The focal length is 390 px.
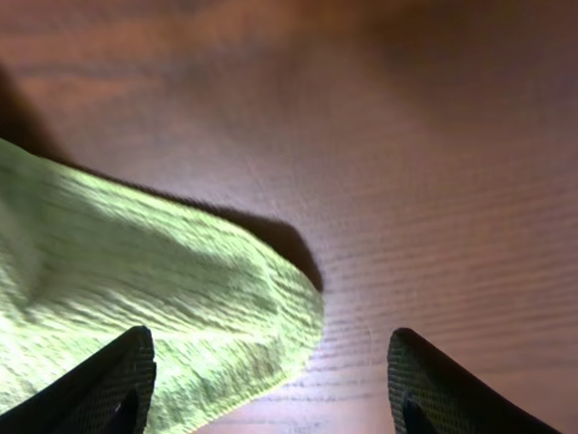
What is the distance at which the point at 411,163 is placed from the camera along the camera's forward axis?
15.6cm

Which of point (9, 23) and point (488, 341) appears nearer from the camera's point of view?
point (9, 23)

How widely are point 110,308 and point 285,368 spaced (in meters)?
0.087

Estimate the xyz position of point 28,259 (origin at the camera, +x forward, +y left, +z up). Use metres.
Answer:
(0.145, 0.101, -0.017)

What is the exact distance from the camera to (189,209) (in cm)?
16.3

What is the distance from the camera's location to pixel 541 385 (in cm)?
19.4

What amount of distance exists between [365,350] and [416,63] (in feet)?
0.419

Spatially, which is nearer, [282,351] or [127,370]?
[127,370]

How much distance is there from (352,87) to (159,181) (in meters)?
0.085

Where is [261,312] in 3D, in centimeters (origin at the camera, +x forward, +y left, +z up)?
(17.8, 1.3, -4.4)

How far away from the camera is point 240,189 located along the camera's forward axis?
161mm

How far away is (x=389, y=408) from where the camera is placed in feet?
0.660

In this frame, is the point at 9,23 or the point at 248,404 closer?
the point at 9,23

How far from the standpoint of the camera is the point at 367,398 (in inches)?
7.84

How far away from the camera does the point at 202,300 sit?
0.173 meters

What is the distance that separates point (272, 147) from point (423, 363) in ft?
0.330

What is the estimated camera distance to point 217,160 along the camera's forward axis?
157 millimetres
